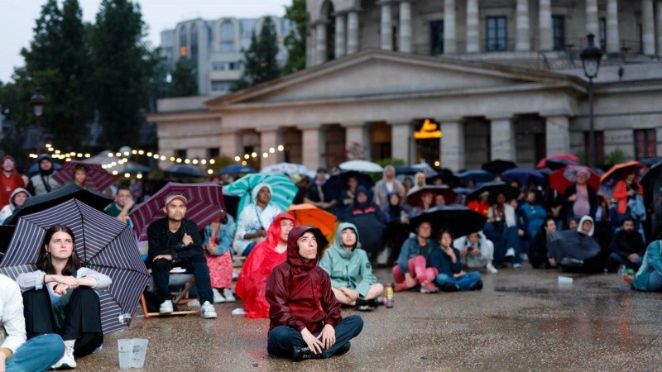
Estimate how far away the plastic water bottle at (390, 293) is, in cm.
1398.4
